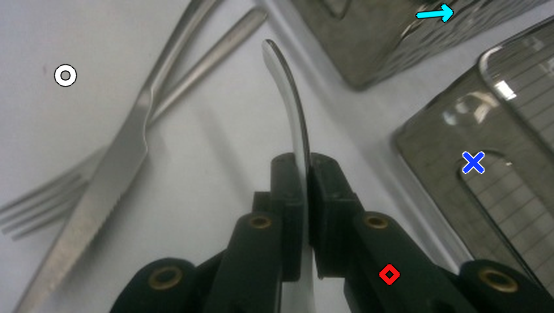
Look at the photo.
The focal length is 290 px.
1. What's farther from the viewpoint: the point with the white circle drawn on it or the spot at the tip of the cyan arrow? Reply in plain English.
The point with the white circle drawn on it is more distant.
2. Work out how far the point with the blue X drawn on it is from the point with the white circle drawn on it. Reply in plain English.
roughly 23.3cm
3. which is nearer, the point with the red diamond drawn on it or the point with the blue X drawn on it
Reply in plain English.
The nearer one is the point with the red diamond drawn on it.
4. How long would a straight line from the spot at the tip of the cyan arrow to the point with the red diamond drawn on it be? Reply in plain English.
That's roughly 14.7cm.
